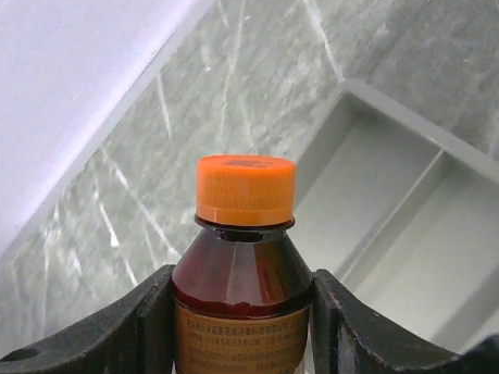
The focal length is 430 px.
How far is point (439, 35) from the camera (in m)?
0.250
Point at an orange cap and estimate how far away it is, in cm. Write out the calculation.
Pixel: (245, 189)
Edges: (197, 189), (293, 192)
Size in the image = sqrt((293 - 197)**2 + (192 - 189)**2) = 96 px
Physical size ~ 2.8 cm
Distance from the camera = focal length * physical size / size in the image = 430 * 2.8 / 96 = 12.5 cm
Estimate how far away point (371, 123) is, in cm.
26.7
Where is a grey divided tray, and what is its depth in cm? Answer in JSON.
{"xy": [445, 240], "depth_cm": 23.8}
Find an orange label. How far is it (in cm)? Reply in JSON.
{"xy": [239, 366], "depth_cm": 12.3}
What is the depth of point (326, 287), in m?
0.125
